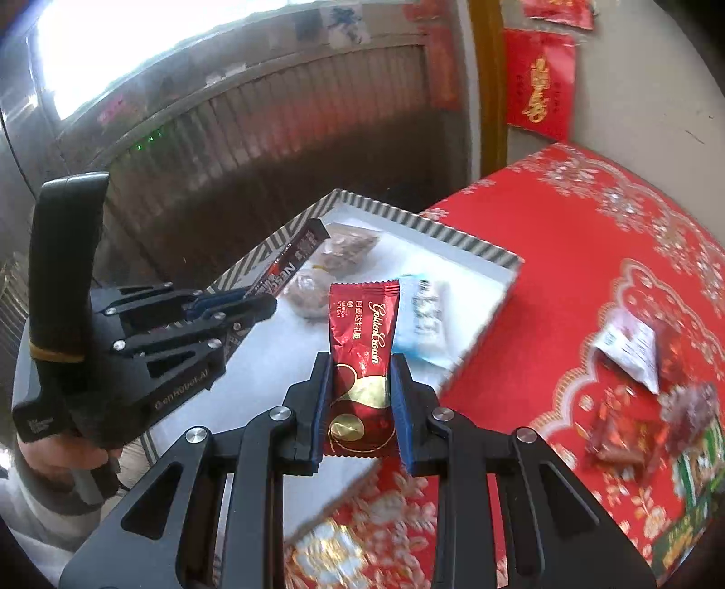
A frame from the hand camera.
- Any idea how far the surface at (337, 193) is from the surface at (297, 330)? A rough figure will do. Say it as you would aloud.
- seventeen centimetres
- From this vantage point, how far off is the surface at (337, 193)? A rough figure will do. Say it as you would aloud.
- thirty-one centimetres
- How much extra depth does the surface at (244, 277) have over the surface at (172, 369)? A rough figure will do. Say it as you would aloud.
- seventeen centimetres
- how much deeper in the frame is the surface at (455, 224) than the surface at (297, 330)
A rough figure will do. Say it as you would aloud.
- five centimetres
